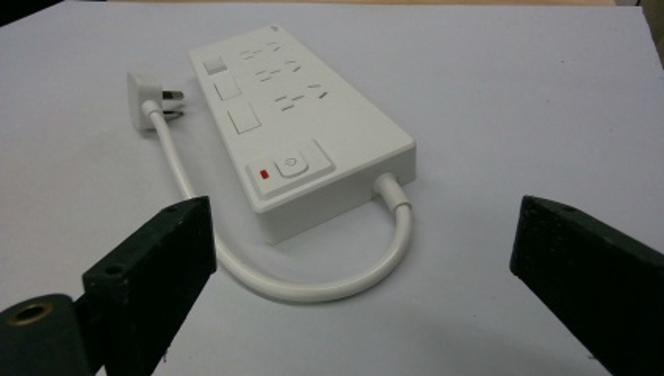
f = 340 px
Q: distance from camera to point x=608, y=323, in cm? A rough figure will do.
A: 7 centimeters
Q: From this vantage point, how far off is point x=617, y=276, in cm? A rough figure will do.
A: 7 centimeters
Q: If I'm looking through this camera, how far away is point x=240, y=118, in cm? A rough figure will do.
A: 20 centimeters
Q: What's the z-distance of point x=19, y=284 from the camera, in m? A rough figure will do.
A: 0.17 meters
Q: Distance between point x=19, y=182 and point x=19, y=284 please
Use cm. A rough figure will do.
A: 10 centimeters
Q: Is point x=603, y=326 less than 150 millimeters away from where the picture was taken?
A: yes
